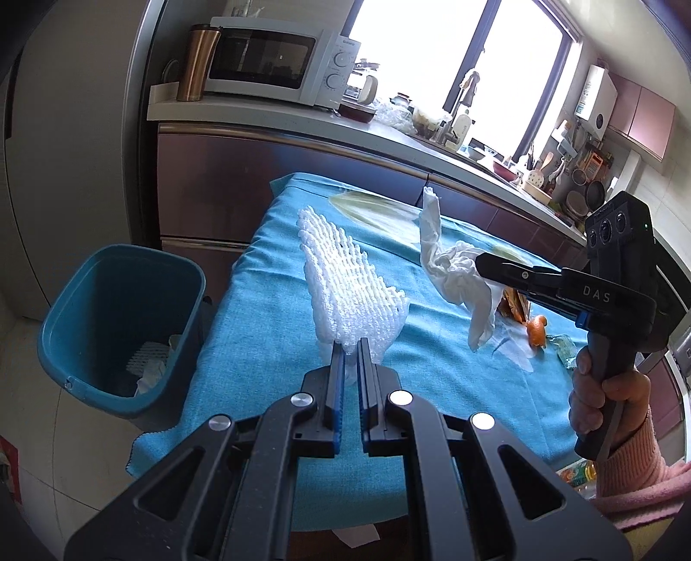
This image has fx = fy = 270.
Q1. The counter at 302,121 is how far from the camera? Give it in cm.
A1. 51.5 centimetres

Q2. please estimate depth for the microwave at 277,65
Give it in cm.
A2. 53.6 centimetres

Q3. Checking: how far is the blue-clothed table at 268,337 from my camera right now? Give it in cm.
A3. 18.7 centimetres

